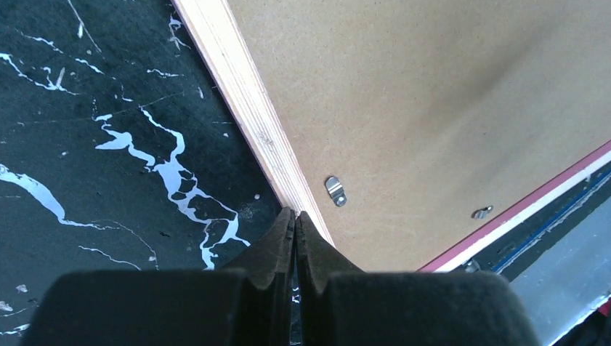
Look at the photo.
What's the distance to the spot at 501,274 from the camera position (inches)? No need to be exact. 14 inches
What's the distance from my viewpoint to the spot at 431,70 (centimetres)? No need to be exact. 16 centimetres
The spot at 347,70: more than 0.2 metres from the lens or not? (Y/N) N
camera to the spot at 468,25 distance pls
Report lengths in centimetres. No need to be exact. 16 centimetres
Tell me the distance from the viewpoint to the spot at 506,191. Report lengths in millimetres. 250 millimetres
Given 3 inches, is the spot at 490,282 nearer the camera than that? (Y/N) Y
